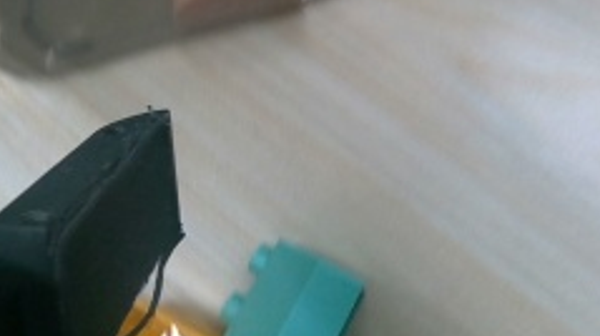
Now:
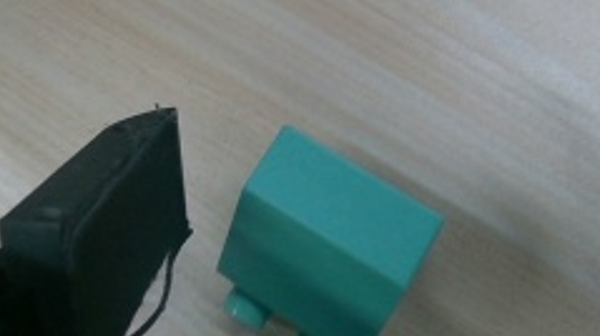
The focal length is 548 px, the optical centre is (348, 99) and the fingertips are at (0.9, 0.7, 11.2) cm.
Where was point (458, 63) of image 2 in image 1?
[480, 145]
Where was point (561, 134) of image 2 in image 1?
[550, 204]
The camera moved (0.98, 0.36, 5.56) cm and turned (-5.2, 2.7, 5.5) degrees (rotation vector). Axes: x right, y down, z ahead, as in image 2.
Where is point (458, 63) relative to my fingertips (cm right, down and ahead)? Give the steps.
Same point in image 1: (480, 145)
Lens distortion: small
Without the rotation = (480, 145) rotated by (5.2, -2.7, -5.5) degrees = (454, 84)
Shift in y = 84 - 63 = 21 px
Pixels from centre = 84 - 99 = -15 px
Depth = (focal length × move down - pixels from centre × move ahead) / shift = (548 × 0.36 - (-15) × 5.56) / 21 = (197.28 - (-83.4)) / 21 = 280.68 / 21 = 13.4 cm
Right of the camera = (x - centre x) × depth / focal length = (458 - 348) × 13.4 / 548 = 2.7 cm
Down from the camera = (y - centre y) × depth / focal length = (63 - 99) × 13.4 / 548 = -0.9 cm
Offset = (right, down, depth) - fingertips = (2.7, -0.9, 13.4) - (0.9, 0.7, 11.2) = (1.8, -1.6, 2.2) cm
Between the fingers? no
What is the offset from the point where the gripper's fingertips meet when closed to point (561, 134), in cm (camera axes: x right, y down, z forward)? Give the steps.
Same point in image 1: (550, 204)
Lens distortion: small
Without the rotation = (550, 204) rotated by (5.2, -2.7, -5.5) degrees = (526, 134)
Shift in x = 526 - 561 = -35 px
Pixels from centre = 526 - 348 = 178 px
Depth = (focal length × move right - pixels from centre × move ahead) / shift = (548 × 0.98 - 178 × 5.56) / (-35) = (537.04 - 989.68) / (-35) = -452.64 / (-35) = 12.9 cm
Right of the camera = (x - centre x) × depth / focal length = (561 - 348) × 12.9 / 548 = 5.0 cm
Down from the camera = (y - centre y) × depth / focal length = (134 - 99) × 12.9 / 548 = 0.8 cm
Offset = (right, down, depth) - fingertips = (5.0, 0.8, 12.9) - (0.9, 0.7, 11.2) = (4.1, 0.1, 1.7) cm
Between the fingers? no
